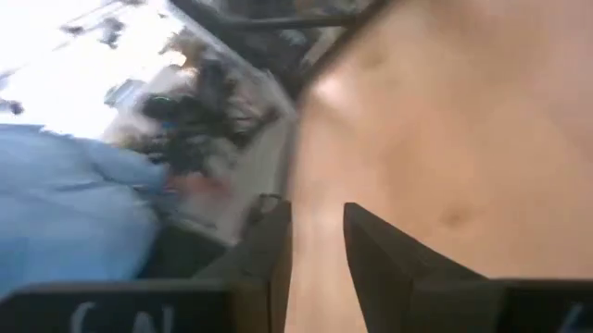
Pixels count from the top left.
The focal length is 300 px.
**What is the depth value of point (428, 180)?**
Its depth is about 286 mm.

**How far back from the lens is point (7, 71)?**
About 2369 mm from the camera.

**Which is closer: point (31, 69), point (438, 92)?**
Going with point (438, 92).

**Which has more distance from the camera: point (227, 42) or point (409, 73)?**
Looks like point (227, 42).

